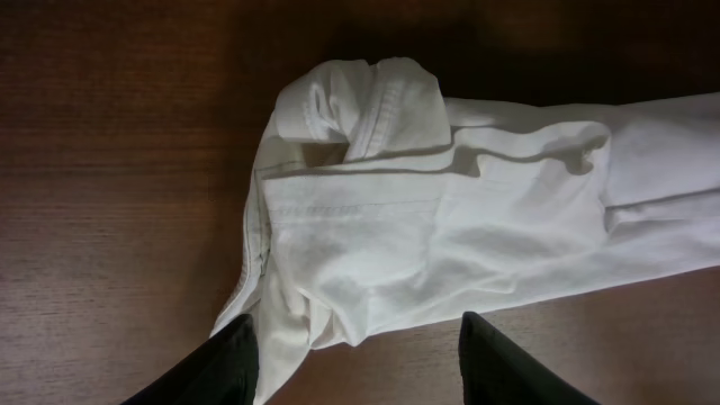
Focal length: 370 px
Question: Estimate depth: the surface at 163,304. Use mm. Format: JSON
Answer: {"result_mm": 205}

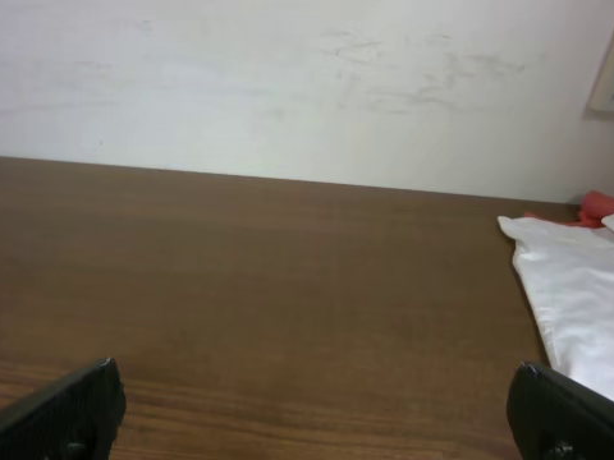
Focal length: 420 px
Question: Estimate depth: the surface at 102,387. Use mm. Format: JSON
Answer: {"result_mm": 87}

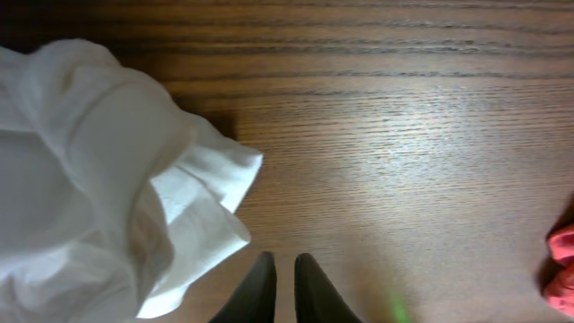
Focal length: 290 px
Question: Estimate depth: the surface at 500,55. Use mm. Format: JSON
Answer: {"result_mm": 129}

